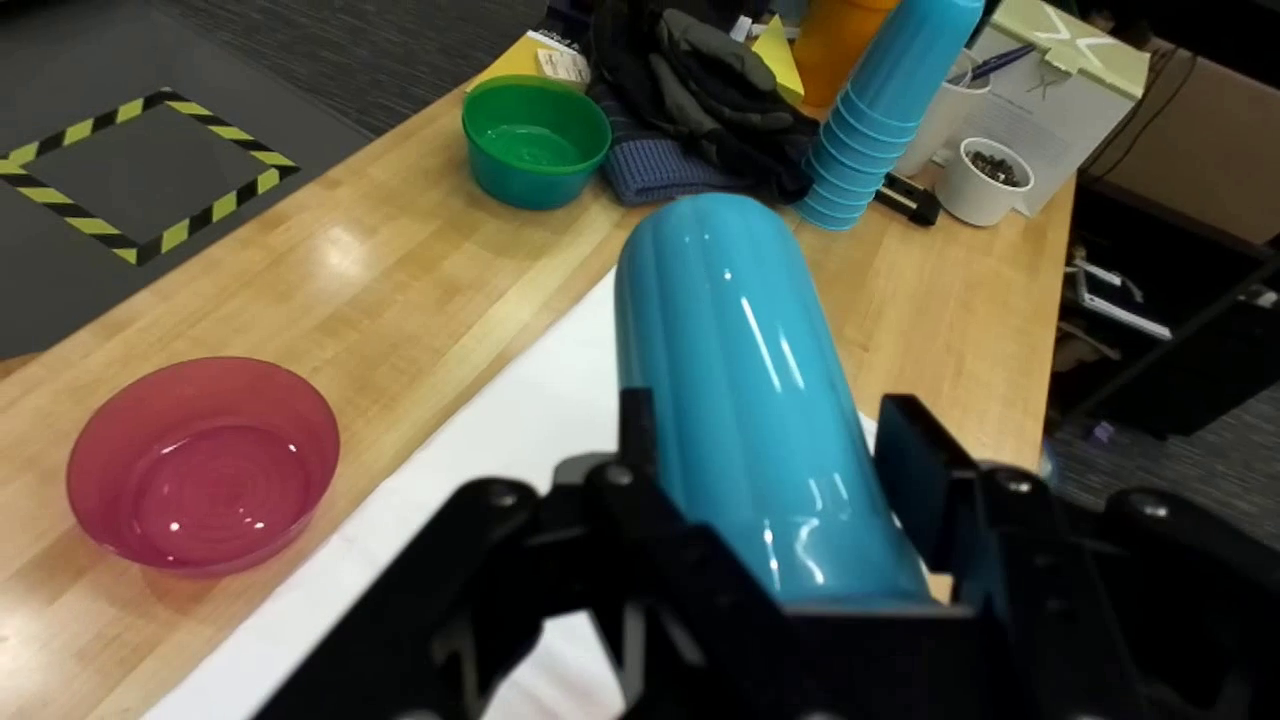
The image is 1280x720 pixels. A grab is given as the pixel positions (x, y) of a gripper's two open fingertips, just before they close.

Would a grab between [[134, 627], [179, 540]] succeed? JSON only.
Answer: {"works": true}

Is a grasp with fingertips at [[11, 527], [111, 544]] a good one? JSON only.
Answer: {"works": false, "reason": "finger_hits_object"}

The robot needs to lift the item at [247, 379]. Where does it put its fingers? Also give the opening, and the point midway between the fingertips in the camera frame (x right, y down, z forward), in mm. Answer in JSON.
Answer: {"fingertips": [[63, 538], [134, 512]], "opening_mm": 31, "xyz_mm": [-277, 85, 376]}

